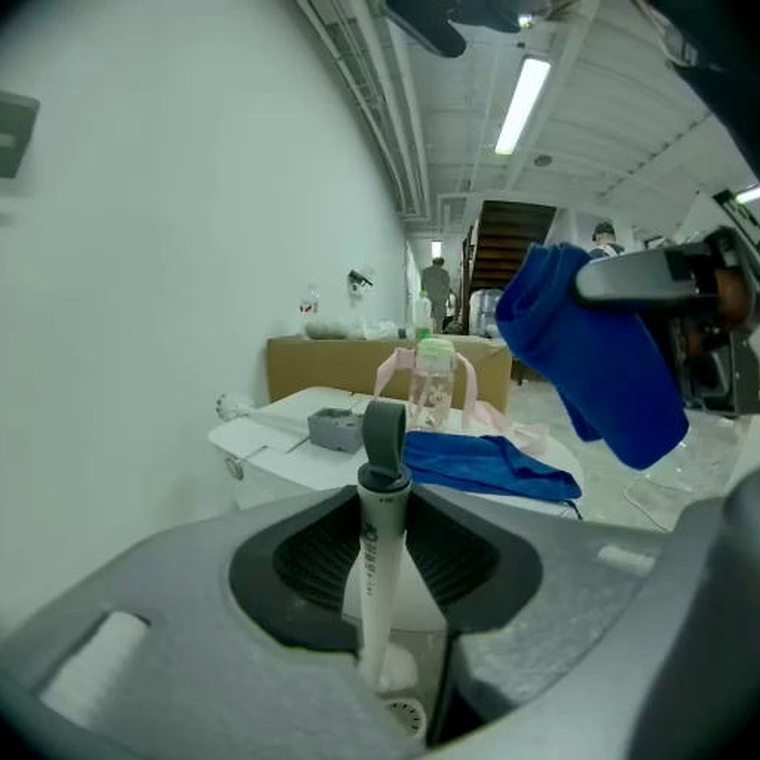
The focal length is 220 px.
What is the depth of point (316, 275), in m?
1.086
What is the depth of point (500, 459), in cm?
34.0
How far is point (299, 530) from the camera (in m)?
0.065
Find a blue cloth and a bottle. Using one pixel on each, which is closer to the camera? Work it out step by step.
Blue cloth: pixel (579, 339), depth: about 10.4 cm
Bottle: pixel (435, 365), depth: about 38.3 cm
Comparison: 10.4 < 38.3
Closer to the camera: blue cloth
